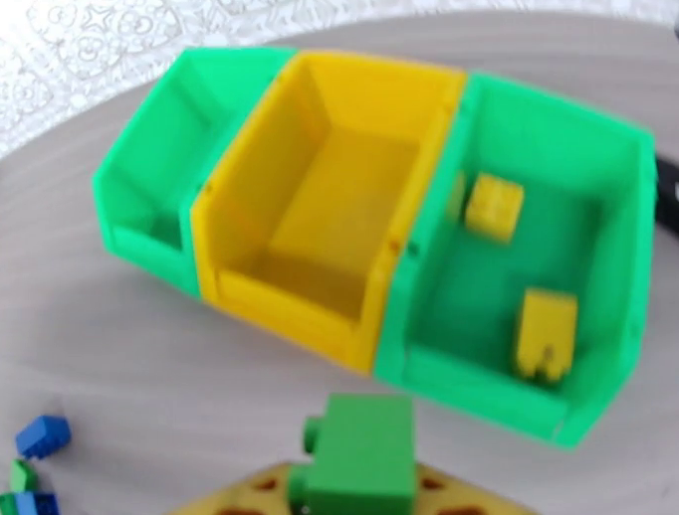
camera range to the green bin at pixel (147, 185) = 32 cm.
camera range to the yellow-orange bin at pixel (327, 200) = 30 cm.
pixel (73, 196) depth beyond the green brick at pixel (361, 468) = 33 cm.
pixel (616, 152) z-depth = 20 cm.
pixel (36, 145) vs pixel (255, 147) depth delta = 24 cm.
pixel (107, 512) z-depth = 25 cm.
